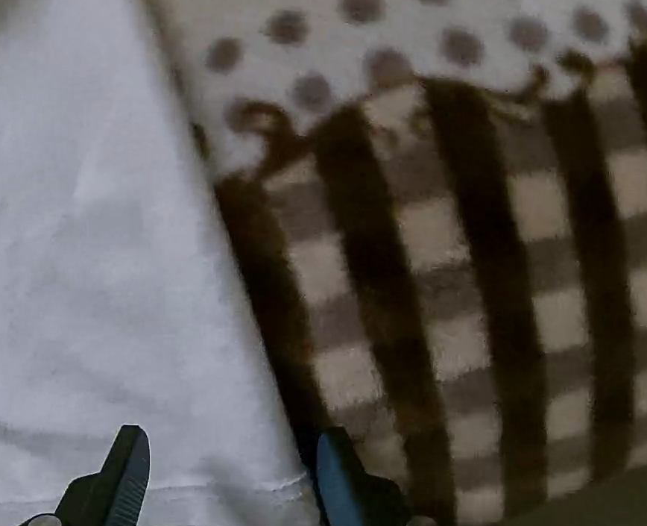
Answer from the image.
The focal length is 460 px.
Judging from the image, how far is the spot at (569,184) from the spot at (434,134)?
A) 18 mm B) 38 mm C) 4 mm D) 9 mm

B

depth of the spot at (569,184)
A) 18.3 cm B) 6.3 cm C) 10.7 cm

C

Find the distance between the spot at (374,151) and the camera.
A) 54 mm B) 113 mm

B

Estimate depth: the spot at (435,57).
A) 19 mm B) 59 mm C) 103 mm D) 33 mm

C

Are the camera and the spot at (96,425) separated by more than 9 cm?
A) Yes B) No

A

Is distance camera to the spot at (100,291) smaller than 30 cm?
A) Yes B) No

A

